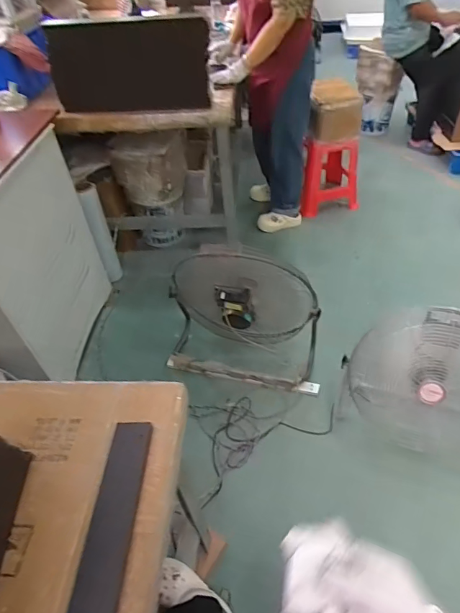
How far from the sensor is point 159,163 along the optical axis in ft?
5.436

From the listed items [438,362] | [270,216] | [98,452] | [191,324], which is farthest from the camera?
[270,216]

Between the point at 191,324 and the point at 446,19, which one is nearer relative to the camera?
the point at 191,324

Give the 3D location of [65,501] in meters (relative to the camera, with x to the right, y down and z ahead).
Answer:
(-0.236, 0.282, 0.588)

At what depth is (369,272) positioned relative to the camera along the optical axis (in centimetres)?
219.7

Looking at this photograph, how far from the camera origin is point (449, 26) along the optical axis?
2.237m

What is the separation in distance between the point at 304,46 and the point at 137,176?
0.844 m

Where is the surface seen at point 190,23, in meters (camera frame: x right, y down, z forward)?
(-0.121, -0.873, 1.297)

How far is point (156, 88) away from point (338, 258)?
1259 mm

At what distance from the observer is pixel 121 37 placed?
4.290ft

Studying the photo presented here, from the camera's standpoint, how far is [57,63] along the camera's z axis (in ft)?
4.286

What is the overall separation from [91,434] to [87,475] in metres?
0.069

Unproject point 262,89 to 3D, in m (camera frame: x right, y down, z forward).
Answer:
(0.137, -0.904, 1.734)

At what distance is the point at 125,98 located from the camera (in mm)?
1399

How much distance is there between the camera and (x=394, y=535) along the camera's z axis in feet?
4.092

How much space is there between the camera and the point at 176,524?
103.0 centimetres

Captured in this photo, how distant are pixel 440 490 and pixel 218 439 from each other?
74.1 cm

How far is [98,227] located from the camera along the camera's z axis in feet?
5.527

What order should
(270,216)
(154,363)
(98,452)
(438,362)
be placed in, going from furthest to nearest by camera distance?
(270,216)
(154,363)
(438,362)
(98,452)

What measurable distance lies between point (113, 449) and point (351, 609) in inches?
15.42

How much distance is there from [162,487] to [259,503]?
2.828 ft

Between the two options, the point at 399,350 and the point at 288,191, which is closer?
the point at 399,350
